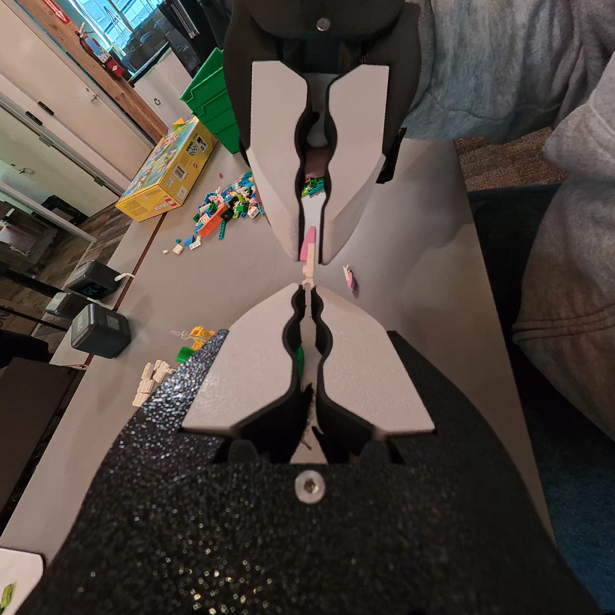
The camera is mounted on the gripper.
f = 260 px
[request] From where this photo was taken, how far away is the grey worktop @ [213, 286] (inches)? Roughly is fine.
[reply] 15
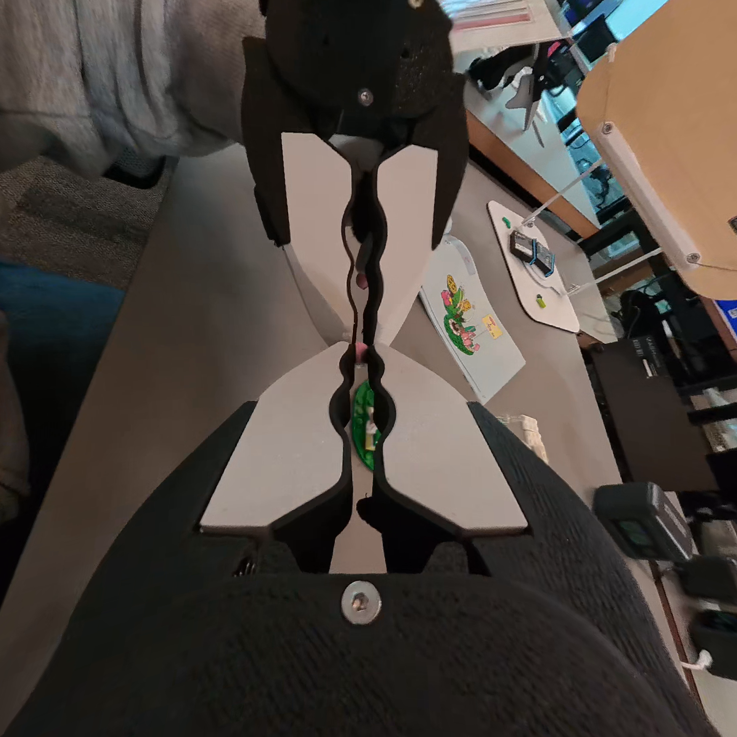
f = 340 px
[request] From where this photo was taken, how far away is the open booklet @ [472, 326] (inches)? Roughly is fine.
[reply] 15
